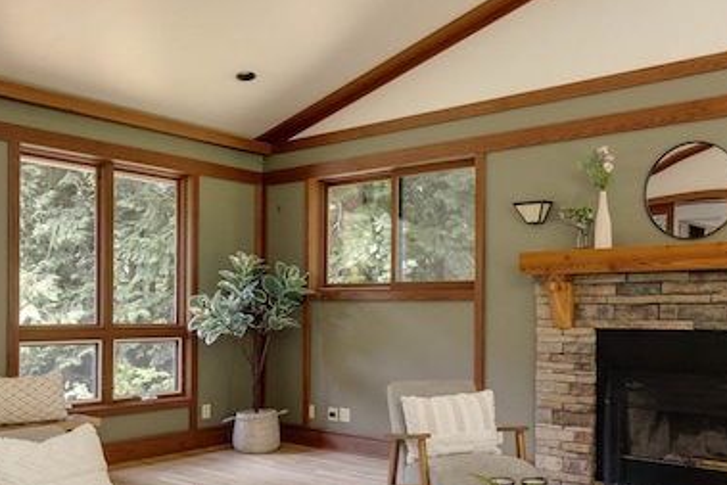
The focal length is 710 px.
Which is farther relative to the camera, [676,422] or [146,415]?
[146,415]

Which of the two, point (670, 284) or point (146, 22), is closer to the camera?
point (670, 284)

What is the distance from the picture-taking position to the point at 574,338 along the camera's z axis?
4.58 m

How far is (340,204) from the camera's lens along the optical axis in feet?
21.4

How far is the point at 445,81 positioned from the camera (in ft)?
18.4

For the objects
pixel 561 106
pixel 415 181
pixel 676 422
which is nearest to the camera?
pixel 676 422

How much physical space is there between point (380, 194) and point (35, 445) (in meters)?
4.12

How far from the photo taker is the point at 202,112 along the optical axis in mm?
6222

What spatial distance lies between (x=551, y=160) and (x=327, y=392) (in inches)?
112

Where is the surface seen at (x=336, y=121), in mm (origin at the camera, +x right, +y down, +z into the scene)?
(-214, -1042, 6385)

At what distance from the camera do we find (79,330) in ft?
18.7

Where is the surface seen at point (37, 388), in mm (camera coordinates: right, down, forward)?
(-2266, 1038, 5199)

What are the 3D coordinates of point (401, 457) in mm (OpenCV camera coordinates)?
(234, 1312, 4222)

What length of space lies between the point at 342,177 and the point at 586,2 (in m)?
2.52

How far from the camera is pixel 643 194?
14.6 ft

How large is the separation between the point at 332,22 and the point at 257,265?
2363 millimetres

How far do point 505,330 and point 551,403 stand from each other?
2.26ft

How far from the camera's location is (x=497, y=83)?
5291 millimetres

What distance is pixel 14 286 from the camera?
5357 millimetres

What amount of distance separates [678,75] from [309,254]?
3.48 m

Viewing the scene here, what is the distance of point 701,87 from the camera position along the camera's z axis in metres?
4.28

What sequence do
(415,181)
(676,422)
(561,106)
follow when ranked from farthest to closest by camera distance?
(415,181), (561,106), (676,422)
